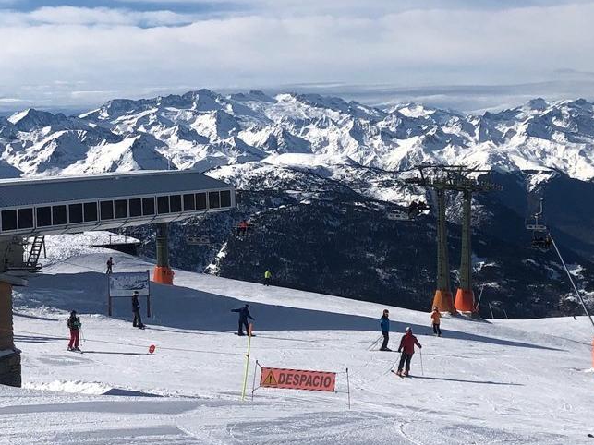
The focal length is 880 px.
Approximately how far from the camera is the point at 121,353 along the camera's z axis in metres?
30.9

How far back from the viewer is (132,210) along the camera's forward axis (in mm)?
52529

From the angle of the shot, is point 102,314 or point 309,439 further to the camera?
point 102,314

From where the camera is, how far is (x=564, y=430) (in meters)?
18.6

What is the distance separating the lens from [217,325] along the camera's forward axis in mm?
40767

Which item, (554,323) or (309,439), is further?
(554,323)

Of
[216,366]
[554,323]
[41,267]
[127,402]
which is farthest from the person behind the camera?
[554,323]

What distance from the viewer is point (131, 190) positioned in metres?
52.8

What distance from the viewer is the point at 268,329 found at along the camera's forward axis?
132 feet

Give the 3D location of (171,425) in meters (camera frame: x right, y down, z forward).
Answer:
(-2.10, 3.40, 14.60)

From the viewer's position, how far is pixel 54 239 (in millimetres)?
65691

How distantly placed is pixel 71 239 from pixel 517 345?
3918 centimetres

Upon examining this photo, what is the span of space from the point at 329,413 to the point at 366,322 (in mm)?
25342

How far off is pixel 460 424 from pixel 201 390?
25.8ft

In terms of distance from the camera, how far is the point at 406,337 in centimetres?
2804

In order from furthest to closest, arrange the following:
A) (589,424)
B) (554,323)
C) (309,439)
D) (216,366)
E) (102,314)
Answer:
1. (554,323)
2. (102,314)
3. (216,366)
4. (589,424)
5. (309,439)

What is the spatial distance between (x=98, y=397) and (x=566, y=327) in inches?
1827

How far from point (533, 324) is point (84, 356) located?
3751 centimetres

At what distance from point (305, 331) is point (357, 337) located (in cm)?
256

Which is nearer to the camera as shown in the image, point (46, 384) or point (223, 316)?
point (46, 384)

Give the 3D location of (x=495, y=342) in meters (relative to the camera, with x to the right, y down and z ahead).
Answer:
(9.09, 5.51, 41.29)

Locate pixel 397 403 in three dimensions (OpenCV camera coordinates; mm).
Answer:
(2506, 4549, 22276)

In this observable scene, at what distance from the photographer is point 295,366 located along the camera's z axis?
29.0 metres
